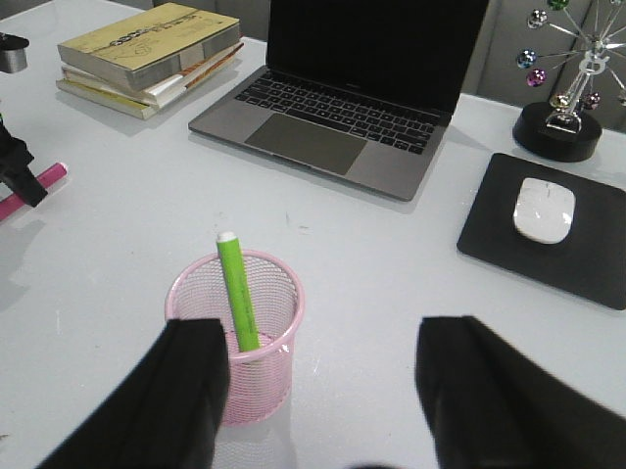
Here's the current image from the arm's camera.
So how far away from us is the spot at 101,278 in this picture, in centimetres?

44.5 cm

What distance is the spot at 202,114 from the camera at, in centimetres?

63.8 cm

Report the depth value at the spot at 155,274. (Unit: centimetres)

45.2 cm

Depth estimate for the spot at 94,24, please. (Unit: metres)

0.840 m

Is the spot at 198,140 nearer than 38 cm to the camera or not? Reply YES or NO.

NO

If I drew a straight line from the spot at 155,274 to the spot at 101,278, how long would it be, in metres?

0.047 m

